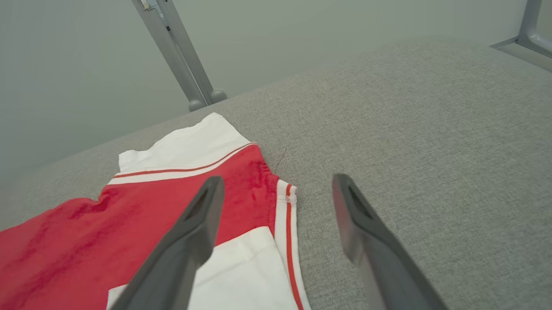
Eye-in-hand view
lens-to-striped neckline at x=288, y=223 distance: 205 millimeters
deeper of the spot at pixel x=64, y=270 and the spot at pixel x=232, y=77: the spot at pixel x=232, y=77
depth reading for the spot at pixel x=457, y=135: 235 millimeters
